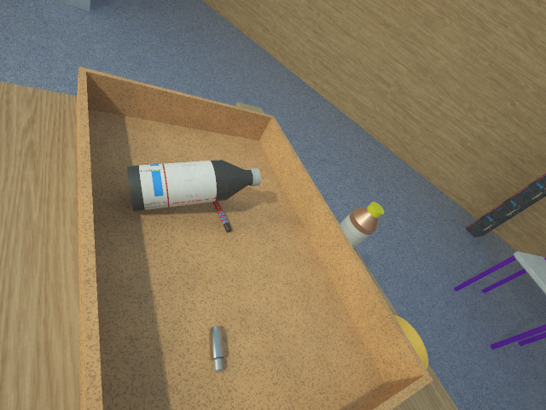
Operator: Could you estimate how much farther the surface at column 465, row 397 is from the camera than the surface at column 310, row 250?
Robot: 84.2 centimetres.
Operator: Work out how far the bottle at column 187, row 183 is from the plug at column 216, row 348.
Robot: 22.2 centimetres.
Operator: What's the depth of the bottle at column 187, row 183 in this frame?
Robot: 41.5 centimetres.
